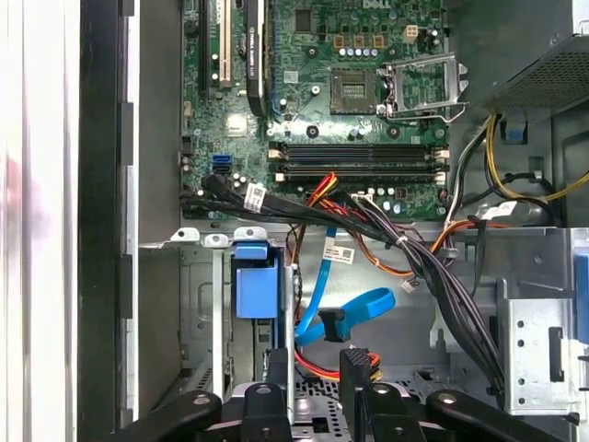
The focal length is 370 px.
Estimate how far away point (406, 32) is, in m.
0.336
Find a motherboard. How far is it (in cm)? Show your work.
Location: (297, 97)
Edges: (181, 110), (445, 110)
Size in the image = 445 − 181 = 264 px
Actual size ≈ 23.8 cm
Distance = focal length × actual size / size in the image = 370 × 23.8 / 264 = 33.4 cm
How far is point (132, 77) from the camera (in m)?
0.184
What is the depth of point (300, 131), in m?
0.336
